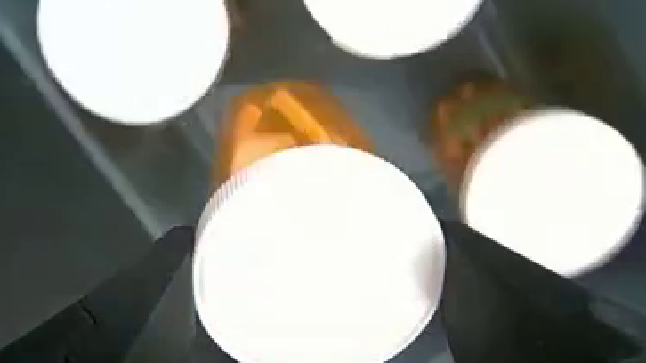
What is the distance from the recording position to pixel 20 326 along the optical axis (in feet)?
0.79

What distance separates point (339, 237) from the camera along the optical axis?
0.325 feet

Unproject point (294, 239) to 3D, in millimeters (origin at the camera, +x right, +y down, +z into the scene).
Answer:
(-5, 10, 99)

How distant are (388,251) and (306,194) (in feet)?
0.06

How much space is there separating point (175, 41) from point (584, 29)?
5.10 inches

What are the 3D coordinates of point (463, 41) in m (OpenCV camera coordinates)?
(0.050, -0.050, 0.208)

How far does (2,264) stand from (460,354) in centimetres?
20.5

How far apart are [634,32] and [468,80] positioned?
0.183 ft

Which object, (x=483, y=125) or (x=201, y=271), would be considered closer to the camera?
(x=201, y=271)

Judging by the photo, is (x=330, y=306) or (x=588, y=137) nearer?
(x=330, y=306)

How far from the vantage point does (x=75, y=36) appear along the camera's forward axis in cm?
13.5

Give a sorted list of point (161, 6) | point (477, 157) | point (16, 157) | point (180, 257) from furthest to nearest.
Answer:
point (16, 157) > point (477, 157) > point (161, 6) > point (180, 257)

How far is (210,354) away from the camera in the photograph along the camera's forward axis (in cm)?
24.8

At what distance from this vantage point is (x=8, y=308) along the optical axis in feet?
0.78

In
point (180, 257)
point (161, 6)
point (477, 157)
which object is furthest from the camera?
point (477, 157)

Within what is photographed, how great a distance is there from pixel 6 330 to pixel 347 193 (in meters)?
0.21

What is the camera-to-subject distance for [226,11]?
0.14 m

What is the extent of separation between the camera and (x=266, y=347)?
0.10m

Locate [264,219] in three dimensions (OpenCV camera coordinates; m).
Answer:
(-0.010, 0.006, 0.097)

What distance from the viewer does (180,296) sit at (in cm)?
8.6

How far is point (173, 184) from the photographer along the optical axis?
22.2cm

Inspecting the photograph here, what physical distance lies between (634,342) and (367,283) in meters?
0.04
